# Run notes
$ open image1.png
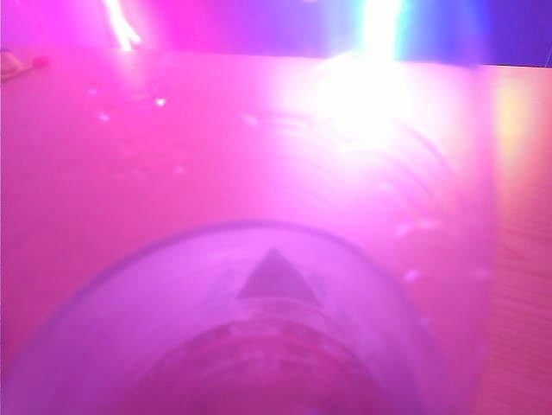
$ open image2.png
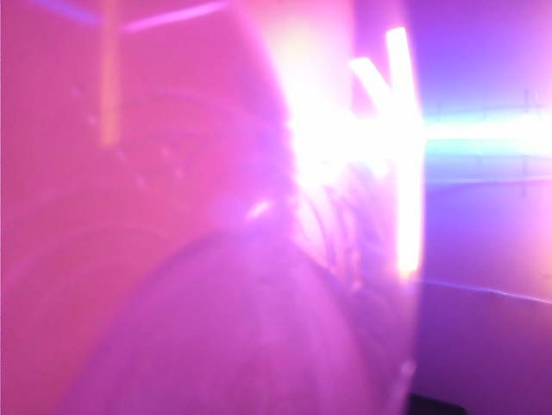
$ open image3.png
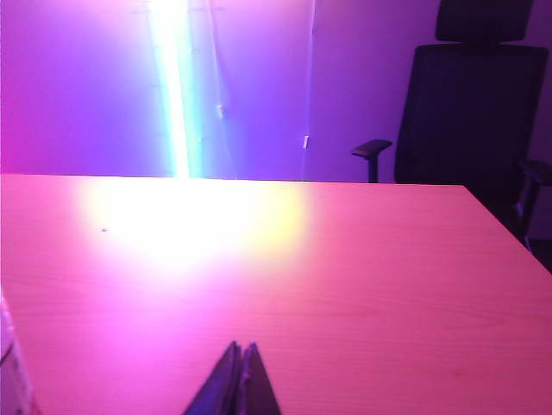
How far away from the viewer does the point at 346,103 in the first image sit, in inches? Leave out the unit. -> 19
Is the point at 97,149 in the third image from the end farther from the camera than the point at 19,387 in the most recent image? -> Yep
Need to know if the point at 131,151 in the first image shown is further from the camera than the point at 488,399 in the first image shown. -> Yep
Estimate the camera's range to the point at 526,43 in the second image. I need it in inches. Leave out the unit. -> 56
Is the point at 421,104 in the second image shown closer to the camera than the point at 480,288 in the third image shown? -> Nope
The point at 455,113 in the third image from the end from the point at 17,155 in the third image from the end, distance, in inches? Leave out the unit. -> 19
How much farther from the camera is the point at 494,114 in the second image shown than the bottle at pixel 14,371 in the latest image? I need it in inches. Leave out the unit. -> 52
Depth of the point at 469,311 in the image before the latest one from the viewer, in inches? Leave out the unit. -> 62
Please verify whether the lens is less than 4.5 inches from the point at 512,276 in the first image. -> Nope
